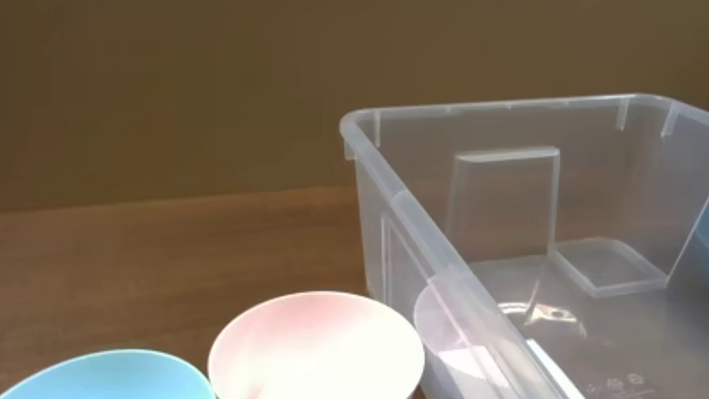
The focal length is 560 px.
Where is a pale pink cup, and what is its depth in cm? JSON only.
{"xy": [315, 363], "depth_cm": 35.8}
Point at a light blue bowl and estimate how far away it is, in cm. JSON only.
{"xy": [132, 391], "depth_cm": 31.3}
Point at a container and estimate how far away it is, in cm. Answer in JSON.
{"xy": [639, 262], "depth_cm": 48.2}
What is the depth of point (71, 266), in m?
0.477
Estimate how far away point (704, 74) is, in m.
0.653
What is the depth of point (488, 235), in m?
0.469
